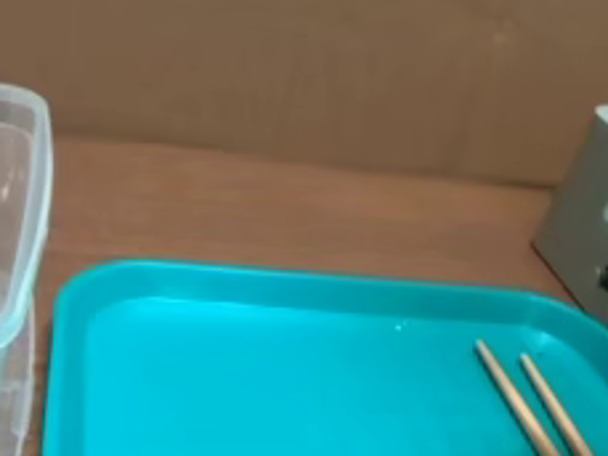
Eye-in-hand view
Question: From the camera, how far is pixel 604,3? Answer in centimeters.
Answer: about 63.5 cm

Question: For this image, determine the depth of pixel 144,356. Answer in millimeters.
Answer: about 393 mm

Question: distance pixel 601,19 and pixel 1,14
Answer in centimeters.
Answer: about 41.9 cm

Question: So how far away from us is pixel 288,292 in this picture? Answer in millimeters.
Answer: about 454 mm

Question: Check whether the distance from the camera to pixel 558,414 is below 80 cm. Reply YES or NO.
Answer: YES

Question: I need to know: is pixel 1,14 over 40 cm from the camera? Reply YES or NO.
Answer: YES

